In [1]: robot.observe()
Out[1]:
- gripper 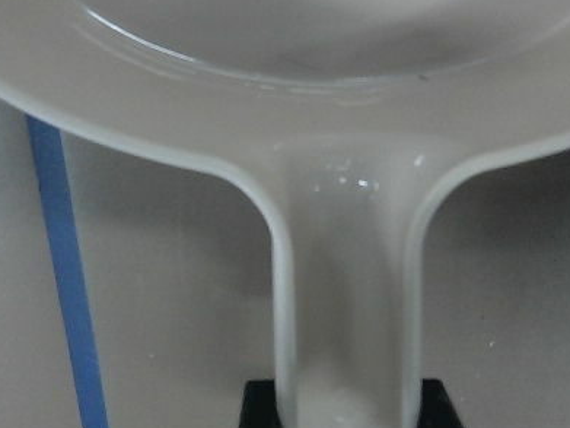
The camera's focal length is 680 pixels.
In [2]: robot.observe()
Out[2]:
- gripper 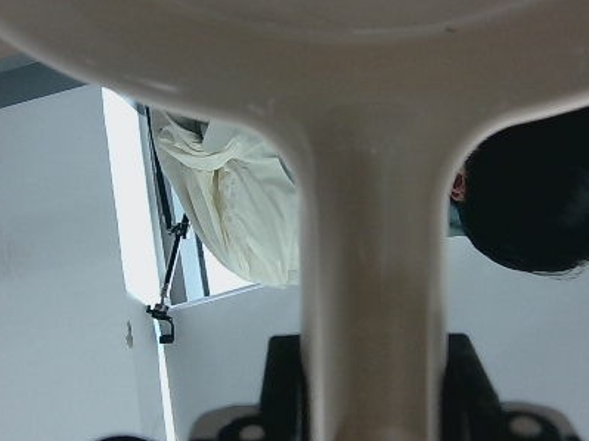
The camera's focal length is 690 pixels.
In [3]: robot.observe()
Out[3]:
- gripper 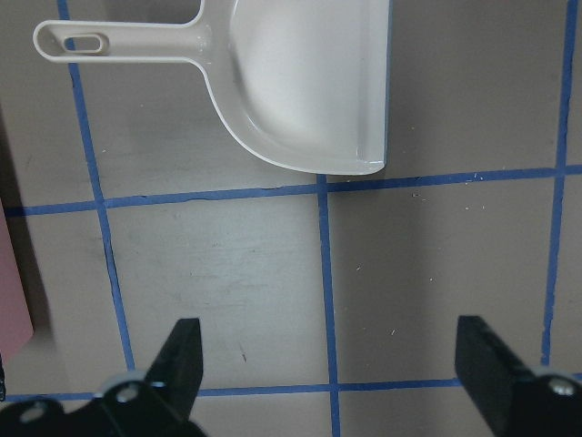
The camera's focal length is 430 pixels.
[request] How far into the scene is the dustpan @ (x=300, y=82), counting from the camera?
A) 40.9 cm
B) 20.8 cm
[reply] A) 40.9 cm
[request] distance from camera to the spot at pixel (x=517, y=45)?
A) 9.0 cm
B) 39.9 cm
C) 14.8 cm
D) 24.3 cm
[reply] B) 39.9 cm
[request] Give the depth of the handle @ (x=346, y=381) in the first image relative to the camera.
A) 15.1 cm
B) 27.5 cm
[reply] A) 15.1 cm
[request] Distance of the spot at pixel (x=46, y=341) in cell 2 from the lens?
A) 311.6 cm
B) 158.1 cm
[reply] B) 158.1 cm
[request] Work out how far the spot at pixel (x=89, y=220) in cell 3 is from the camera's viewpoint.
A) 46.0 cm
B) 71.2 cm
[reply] A) 46.0 cm
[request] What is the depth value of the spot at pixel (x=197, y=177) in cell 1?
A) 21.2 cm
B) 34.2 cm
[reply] A) 21.2 cm
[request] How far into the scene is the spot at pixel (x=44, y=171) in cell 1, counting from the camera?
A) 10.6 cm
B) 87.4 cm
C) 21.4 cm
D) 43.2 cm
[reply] C) 21.4 cm
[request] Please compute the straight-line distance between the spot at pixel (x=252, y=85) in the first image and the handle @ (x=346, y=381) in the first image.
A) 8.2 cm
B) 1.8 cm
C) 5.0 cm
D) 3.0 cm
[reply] A) 8.2 cm
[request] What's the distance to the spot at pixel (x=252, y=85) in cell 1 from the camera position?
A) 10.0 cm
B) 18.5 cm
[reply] B) 18.5 cm
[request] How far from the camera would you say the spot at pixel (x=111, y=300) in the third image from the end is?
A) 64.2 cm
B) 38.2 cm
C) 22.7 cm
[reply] C) 22.7 cm
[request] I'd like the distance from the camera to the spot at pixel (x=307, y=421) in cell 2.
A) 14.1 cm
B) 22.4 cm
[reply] A) 14.1 cm
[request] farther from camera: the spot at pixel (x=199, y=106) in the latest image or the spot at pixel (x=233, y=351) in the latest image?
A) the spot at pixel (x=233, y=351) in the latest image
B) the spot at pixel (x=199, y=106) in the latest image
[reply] A) the spot at pixel (x=233, y=351) in the latest image
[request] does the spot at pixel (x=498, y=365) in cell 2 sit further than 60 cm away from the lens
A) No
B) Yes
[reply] B) Yes
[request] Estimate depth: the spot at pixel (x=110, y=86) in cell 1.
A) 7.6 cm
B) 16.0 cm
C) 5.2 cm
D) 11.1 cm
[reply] B) 16.0 cm
